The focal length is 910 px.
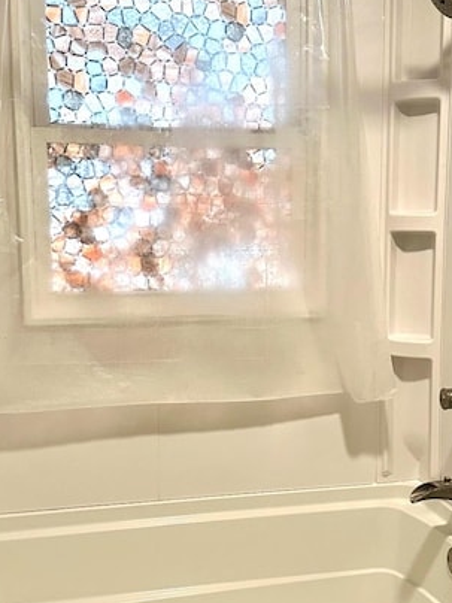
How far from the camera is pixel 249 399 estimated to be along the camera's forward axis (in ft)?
8.73

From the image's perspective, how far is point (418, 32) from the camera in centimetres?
270

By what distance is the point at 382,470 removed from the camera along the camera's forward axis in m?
2.84

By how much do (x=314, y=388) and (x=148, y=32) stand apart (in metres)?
1.10

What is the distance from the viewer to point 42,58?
245 cm

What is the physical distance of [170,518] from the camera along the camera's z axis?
262 centimetres

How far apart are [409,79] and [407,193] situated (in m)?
0.33

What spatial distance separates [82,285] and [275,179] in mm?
610

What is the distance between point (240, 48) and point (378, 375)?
3.34ft

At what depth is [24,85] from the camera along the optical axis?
245cm

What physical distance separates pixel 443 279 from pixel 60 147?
116 centimetres

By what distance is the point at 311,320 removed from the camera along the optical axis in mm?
2663

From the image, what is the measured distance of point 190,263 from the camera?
101 inches

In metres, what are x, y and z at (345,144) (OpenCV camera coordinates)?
(0.34, -0.45, 2.61)

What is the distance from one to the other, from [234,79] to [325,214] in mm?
451

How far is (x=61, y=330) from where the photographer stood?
8.34 ft

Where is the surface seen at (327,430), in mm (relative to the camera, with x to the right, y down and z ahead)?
(314, 399, 2799)

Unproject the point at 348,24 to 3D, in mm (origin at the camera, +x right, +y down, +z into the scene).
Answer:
(344, -774, 2571)
